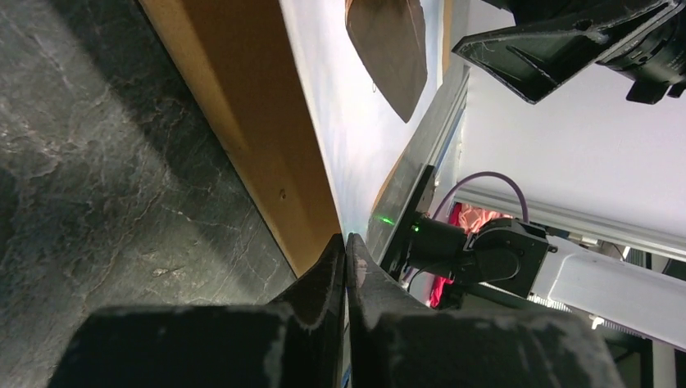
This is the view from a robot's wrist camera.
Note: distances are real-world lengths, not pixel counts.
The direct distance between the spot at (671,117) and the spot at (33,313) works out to 0.67 m.
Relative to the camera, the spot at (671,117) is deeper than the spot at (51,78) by 0.40 m.
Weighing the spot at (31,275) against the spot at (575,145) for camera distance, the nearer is the spot at (31,275).
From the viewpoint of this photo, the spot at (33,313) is 0.09 m away.
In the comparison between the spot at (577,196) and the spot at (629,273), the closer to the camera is the spot at (629,273).
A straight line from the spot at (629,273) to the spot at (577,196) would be 0.37 m long.
